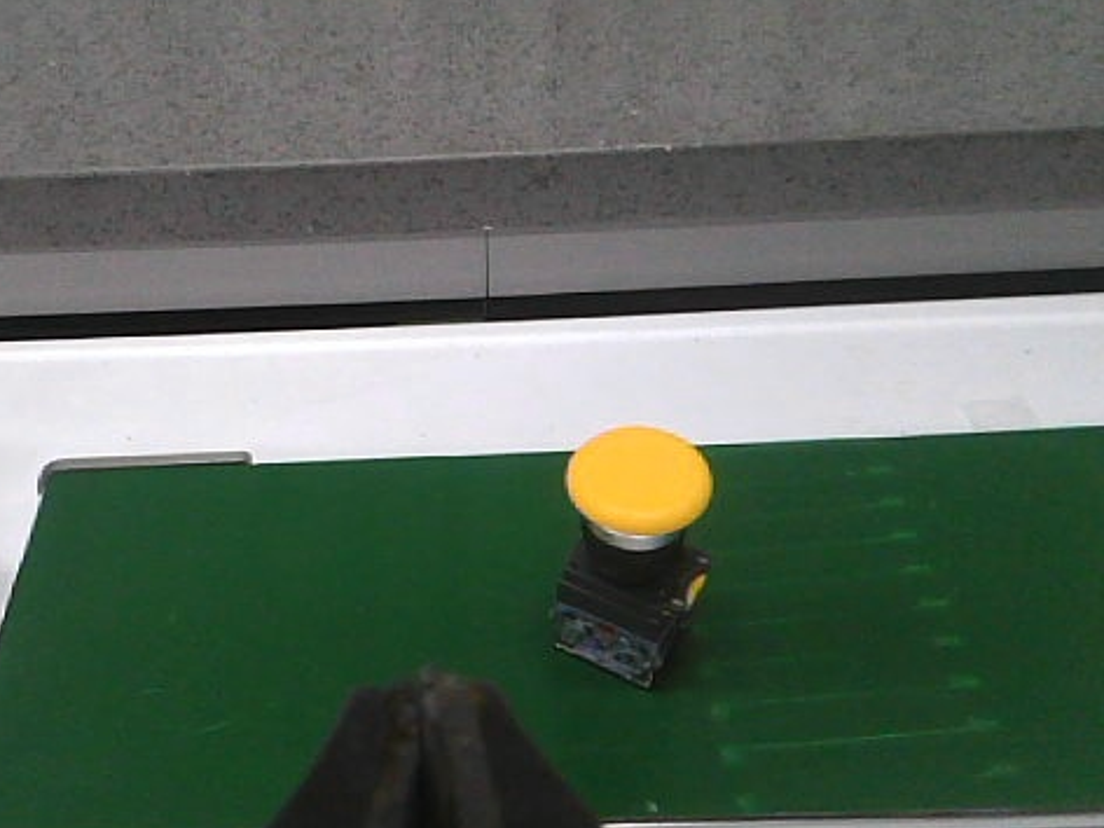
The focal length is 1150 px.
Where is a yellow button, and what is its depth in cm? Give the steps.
Location: (637, 480)
Opposite edges: (567, 480), (712, 480)
Size in pixels = 712 - 567 = 145 px
True size ≈ 4.0 cm
Distance = focal length · true size / size in pixels = 1150 · 4.0 / 145 = 31.7 cm
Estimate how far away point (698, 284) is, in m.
0.581
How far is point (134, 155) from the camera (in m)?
0.530
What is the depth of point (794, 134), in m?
0.514
